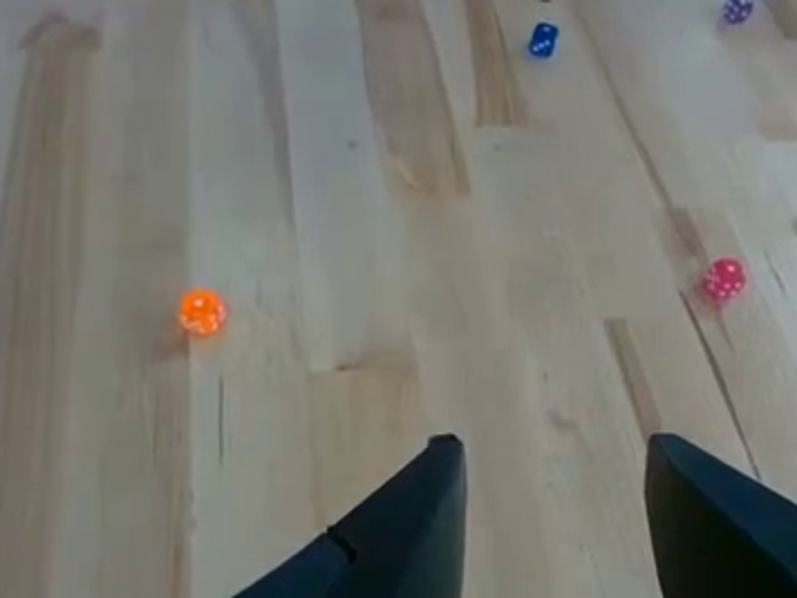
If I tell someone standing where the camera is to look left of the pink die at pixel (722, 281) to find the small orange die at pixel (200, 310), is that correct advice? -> yes
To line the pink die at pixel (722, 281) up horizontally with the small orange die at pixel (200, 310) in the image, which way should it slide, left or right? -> left
